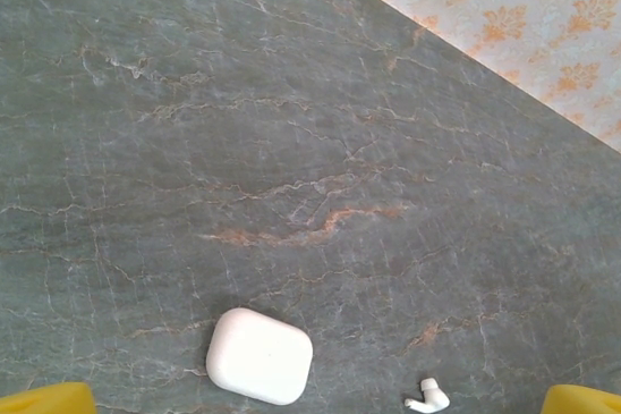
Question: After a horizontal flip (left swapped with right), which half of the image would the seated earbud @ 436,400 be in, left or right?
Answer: Left

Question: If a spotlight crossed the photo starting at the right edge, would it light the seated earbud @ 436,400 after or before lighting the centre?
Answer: Before

